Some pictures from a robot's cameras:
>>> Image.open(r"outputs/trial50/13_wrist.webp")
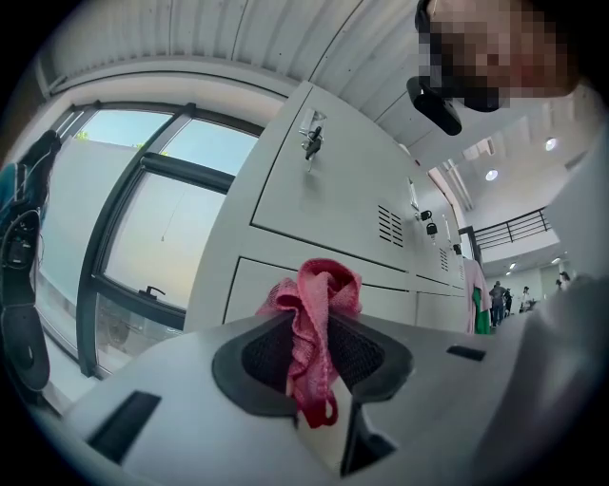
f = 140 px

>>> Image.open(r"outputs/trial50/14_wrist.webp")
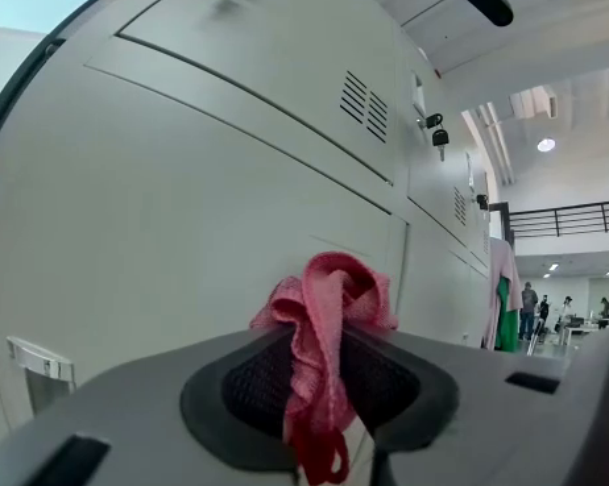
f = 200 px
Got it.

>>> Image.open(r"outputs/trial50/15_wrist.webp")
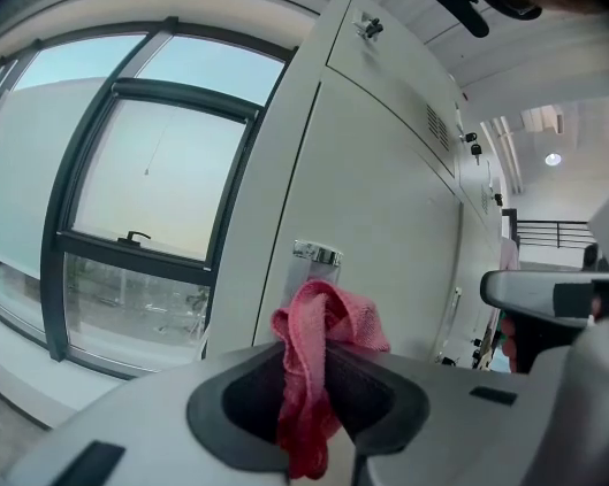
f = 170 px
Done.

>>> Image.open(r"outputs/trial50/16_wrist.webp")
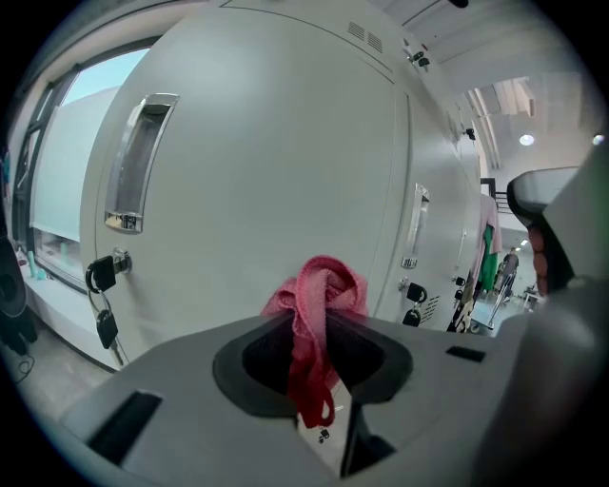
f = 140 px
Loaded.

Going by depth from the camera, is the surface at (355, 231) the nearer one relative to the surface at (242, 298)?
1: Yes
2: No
2
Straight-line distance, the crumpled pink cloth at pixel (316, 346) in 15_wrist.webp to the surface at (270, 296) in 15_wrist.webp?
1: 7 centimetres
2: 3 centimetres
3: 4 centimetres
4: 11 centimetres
3
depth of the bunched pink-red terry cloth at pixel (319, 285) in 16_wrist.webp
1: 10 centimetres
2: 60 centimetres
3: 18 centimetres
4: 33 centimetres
1
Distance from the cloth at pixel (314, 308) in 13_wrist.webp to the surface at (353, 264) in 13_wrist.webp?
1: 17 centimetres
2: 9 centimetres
2
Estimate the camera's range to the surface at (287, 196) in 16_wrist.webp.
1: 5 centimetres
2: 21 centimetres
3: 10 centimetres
3
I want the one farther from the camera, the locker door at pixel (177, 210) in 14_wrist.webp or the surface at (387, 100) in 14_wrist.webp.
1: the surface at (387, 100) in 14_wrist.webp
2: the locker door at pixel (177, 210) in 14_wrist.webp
1
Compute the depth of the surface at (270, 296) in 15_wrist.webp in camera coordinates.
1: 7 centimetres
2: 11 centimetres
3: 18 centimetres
2
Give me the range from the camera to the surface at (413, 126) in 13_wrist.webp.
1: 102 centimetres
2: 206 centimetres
1
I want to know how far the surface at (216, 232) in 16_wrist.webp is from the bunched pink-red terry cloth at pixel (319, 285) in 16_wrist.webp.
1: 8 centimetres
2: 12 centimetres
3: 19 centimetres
1
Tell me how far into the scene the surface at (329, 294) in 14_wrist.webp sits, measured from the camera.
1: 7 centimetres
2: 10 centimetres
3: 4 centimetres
2
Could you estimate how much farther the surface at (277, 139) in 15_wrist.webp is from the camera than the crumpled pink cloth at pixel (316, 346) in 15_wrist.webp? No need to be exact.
3 centimetres.
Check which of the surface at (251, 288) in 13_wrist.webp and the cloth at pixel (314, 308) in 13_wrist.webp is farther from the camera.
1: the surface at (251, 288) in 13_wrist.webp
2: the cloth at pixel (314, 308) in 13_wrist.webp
1
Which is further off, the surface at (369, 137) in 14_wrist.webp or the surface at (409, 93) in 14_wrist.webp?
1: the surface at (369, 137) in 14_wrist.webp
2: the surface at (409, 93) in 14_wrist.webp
2
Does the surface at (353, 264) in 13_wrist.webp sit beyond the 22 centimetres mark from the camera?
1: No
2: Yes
1
